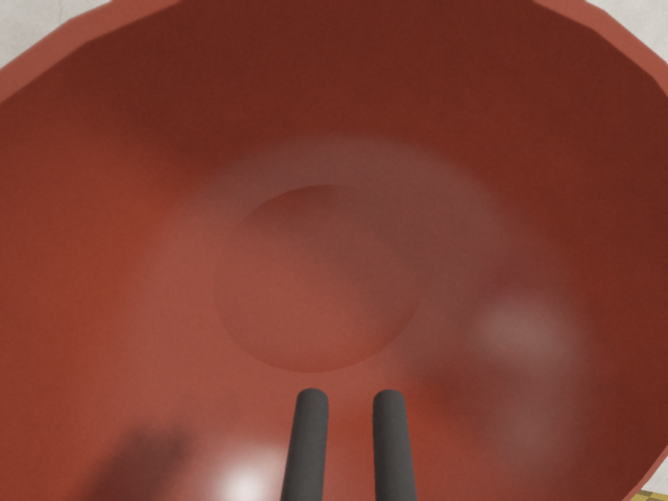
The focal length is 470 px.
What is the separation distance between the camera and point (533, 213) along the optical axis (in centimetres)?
13.8

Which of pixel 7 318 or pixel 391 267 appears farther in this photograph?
pixel 391 267

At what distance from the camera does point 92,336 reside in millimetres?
133

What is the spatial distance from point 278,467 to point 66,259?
103mm

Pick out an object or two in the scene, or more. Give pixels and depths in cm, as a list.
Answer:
- bowl (317,252): 15.4 cm

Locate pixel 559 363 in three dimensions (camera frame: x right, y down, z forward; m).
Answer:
(0.076, 0.038, 0.152)

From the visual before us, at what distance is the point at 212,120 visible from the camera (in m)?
0.115

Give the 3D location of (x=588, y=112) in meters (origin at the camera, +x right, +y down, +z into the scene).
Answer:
(0.056, -0.030, 0.100)

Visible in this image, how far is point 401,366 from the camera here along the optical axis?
0.585 feet

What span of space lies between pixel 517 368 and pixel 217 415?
10.7 centimetres

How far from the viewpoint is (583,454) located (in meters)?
0.144

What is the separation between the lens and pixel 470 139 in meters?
0.128

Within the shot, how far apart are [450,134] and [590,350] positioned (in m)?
0.082

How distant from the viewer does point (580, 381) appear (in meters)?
0.147

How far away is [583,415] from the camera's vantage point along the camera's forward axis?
0.146 meters

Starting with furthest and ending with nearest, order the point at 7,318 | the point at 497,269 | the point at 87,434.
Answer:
1. the point at 497,269
2. the point at 87,434
3. the point at 7,318

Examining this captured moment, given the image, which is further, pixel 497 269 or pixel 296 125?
pixel 497 269

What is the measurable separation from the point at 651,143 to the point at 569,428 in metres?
0.098
